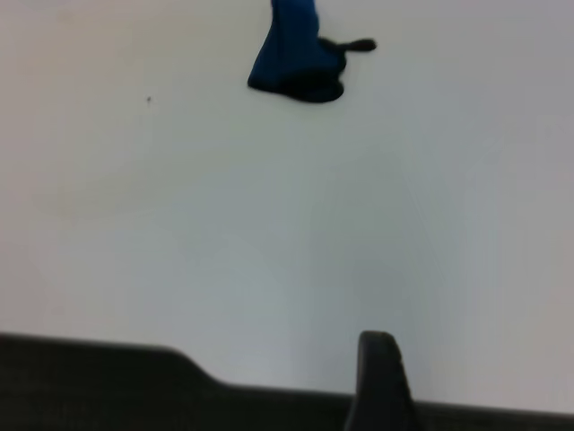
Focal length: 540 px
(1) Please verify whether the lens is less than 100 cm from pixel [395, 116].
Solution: Yes
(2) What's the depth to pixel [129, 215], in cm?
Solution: 51.3
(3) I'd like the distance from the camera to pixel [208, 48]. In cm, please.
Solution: 59.6
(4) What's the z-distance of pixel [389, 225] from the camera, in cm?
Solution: 50.9
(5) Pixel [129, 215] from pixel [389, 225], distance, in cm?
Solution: 24.4
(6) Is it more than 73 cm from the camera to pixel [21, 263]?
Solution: No
